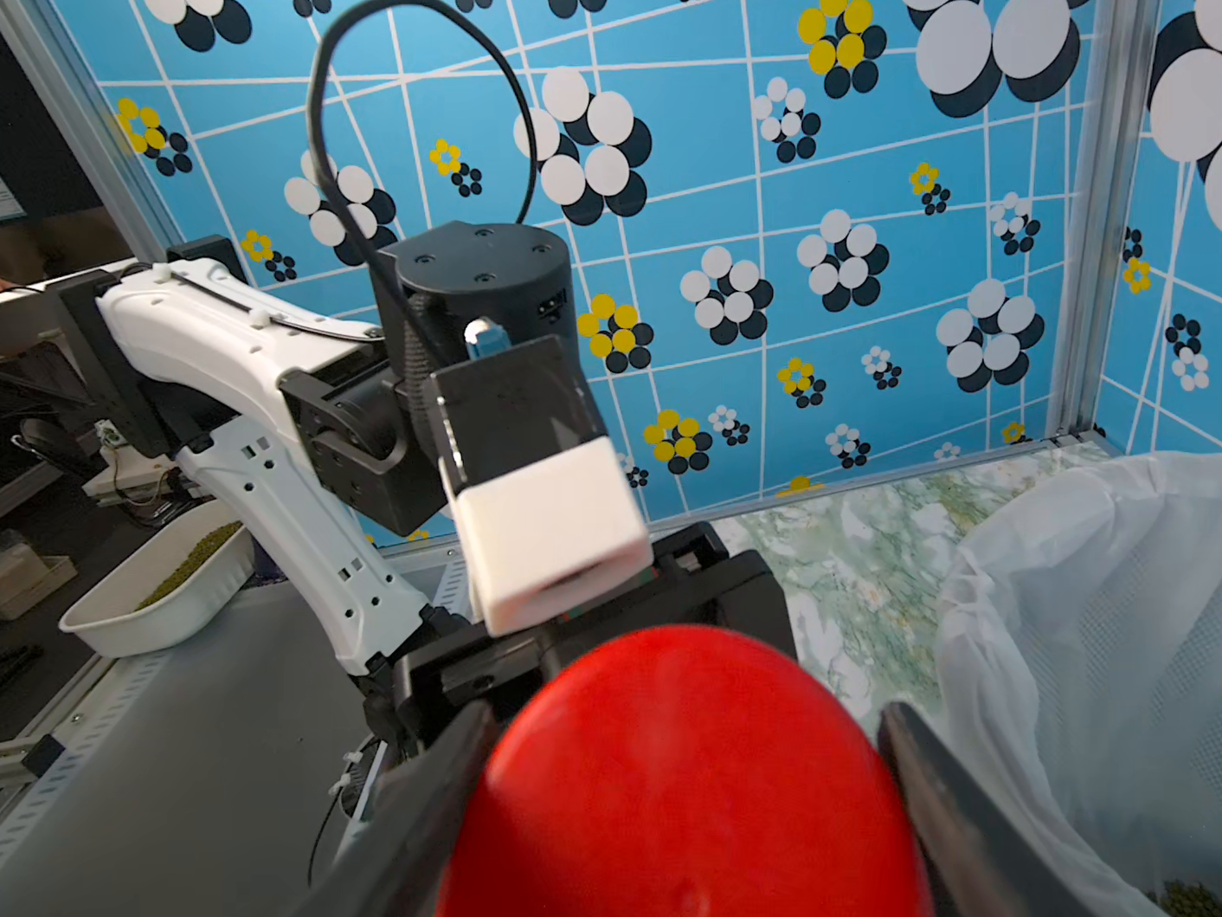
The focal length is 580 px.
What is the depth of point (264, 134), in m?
0.576
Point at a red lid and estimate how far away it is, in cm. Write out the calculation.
Pixel: (686, 797)
Edge pixels: (481, 781), (892, 781)
Size in the image = 892 − 481 = 411 px
Actual size ≈ 5.5 cm
Distance from the camera = focal length × actual size / size in the image = 580 × 5.5 / 411 = 7.8 cm
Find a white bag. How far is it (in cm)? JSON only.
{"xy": [1205, 624], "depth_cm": 29.9}
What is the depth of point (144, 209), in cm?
59.0
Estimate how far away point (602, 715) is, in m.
0.079
